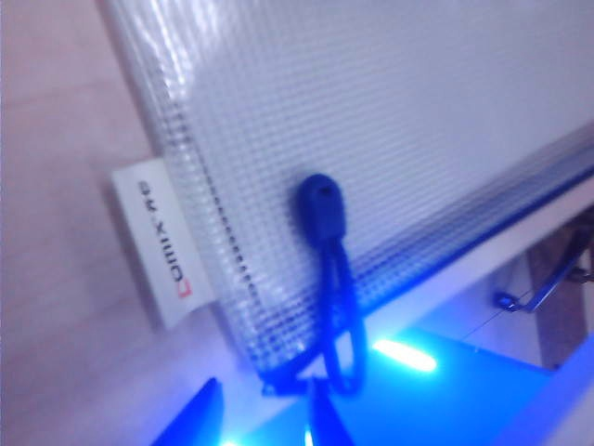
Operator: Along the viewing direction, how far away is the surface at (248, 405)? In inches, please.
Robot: The range from the camera to the surface at (248, 405) is 5.0 inches.
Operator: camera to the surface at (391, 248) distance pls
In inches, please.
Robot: From where the picture was taken, the surface at (391, 248) is about 5.8 inches away.
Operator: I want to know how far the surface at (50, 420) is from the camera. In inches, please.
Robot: The scene depth at the surface at (50, 420) is 4.0 inches.
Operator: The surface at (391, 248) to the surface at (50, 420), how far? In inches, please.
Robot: The straight-line distance between the surface at (391, 248) and the surface at (50, 420) is 4.3 inches.
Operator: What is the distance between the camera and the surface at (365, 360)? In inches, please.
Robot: The surface at (365, 360) has a depth from the camera of 5.2 inches.
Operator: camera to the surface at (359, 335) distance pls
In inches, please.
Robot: In this image, the depth of the surface at (359, 335) is roughly 5.1 inches.
